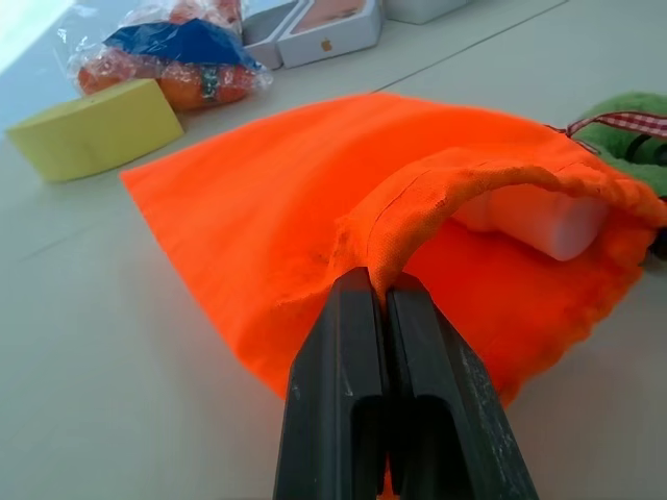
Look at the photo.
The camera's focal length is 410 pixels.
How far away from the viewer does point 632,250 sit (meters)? 0.118 meters.
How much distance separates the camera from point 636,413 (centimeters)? 10.0 centimeters.
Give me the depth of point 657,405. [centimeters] 10.0 centimeters.
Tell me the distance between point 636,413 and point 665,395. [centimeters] 0.9 centimeters.
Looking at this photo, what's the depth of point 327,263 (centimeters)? 13.0 centimeters.
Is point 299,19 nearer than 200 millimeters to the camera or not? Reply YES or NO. NO.
